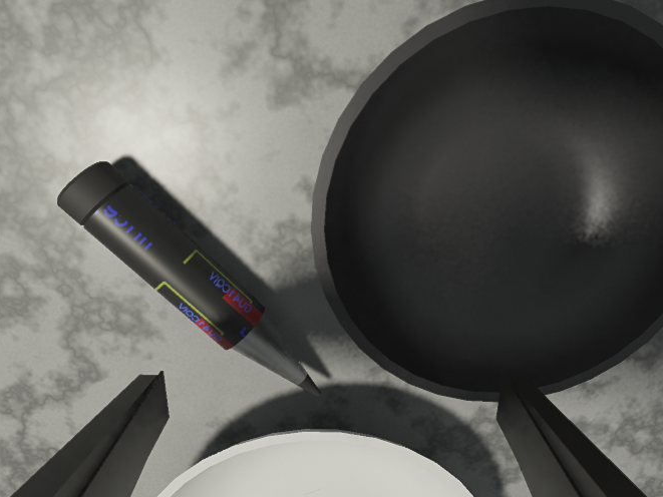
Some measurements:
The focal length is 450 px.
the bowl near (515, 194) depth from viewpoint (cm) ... 12.5
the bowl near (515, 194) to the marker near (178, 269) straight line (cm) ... 9.4
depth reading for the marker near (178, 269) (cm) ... 11.8
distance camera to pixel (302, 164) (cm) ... 12.6
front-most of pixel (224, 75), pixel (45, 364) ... pixel (224, 75)
